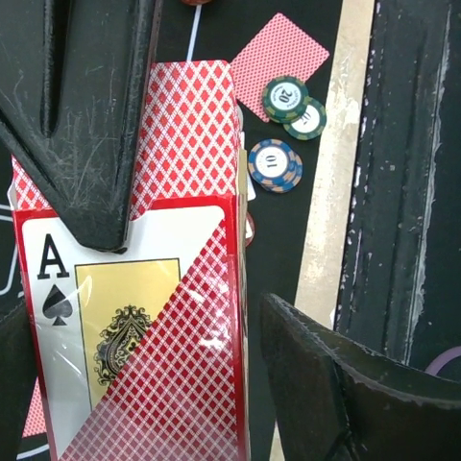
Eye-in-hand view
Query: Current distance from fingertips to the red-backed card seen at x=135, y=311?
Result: 2.9 cm.
